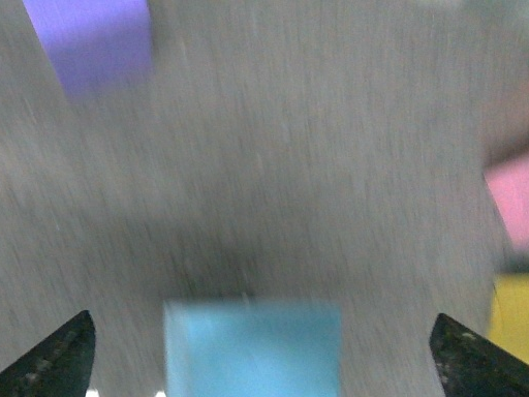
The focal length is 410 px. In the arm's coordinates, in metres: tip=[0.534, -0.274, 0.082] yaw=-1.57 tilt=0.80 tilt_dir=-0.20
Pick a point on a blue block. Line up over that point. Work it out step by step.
Blue block: at (95, 41)
Going straight down, the gripper lands at: (218, 347)
Gap right in the image: about -0.060 m
Gap up in the image: about 0.161 m
Image right, in the arm's axes = (cos(yaw), sin(yaw)) = (cos(-1.57), sin(-1.57)) = (0.001, -1.000)
Image up, in the arm's axes = (-sin(yaw), cos(yaw)) = (1.000, 0.001)
Move = gap right * image right + gap up * image up = -0.060 * (0.001, -1.000) + 0.161 * (1.000, 0.001) = (0.161, 0.060) m
Target = tip + move = (0.534, -0.274) + (0.161, 0.060) = (0.695, -0.214) m
Distance to move = sqrt(0.161^2 + 0.060^2) = 0.172 m
Lined up before moving (within 0.02 m)? 0.172 >= 0.02, so no
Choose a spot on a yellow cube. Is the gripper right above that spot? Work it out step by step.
Yellow cube: at (521, 326)
Going straight down, the gripper lands at: (218, 347)
Gap right in the image: about 0.245 m
Gap up in the image: about 0.023 m
Image right, in the arm's axes = (cos(yaw), sin(yaw)) = (cos(-1.57), sin(-1.57)) = (0.001, -1.000)
Image up, in the arm's axes = (-sin(yaw), cos(yaw)) = (1.000, 0.001)
Move = gap right * image right + gap up * image up = 0.245 * (0.001, -1.000) + 0.023 * (1.000, 0.001) = (0.023, -0.245) m
Target = tip + move = (0.534, -0.274) + (0.023, -0.245) = (0.557, -0.519) m
Distance to move = sqrt(0.023^2 + (-0.245)^2) = 0.246 m
Lined up (within 0.02 m)? 0.246 >= 0.02, so no
